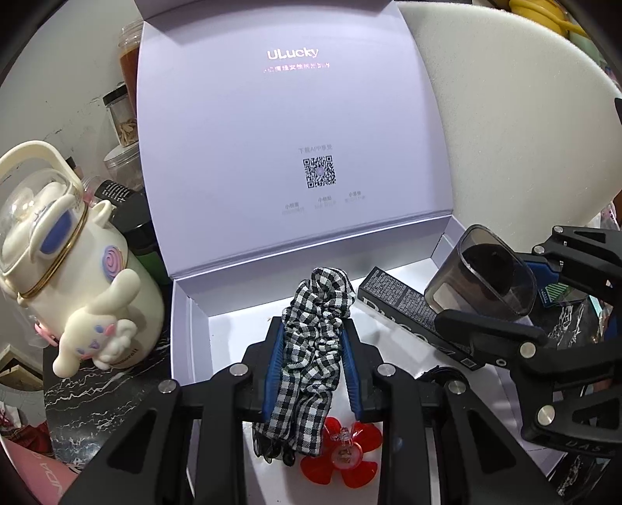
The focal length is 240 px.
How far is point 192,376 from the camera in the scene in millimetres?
120

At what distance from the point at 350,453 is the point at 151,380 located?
0.532 feet

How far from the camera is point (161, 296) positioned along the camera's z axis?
175 mm

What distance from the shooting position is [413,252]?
195mm

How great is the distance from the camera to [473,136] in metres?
0.133

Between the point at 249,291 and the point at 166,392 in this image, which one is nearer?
the point at 166,392

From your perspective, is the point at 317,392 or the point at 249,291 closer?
the point at 317,392

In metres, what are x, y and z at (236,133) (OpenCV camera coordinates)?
(-0.044, -0.078, 0.124)

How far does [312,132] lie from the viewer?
0.133 metres

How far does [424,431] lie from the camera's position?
47mm

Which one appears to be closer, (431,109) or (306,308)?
(306,308)

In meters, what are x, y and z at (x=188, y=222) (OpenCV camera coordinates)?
(-0.075, -0.025, 0.133)

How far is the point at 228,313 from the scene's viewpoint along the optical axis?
184 millimetres

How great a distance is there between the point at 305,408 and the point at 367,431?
6.5 cm

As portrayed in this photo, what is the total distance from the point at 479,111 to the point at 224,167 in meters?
0.189

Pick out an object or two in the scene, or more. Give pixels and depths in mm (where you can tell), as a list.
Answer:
- phone case [482, 280]: 92 mm
- box lid [288, 128]: 130 mm
- cream cartoon kettle [66, 272]
- long black carton [408, 307]: 161 mm
- open lilac box [194, 342]: 142 mm
- red flower-shaped clip [342, 455]: 97 mm

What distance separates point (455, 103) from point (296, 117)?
0.423 feet

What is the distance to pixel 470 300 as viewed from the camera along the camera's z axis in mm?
98
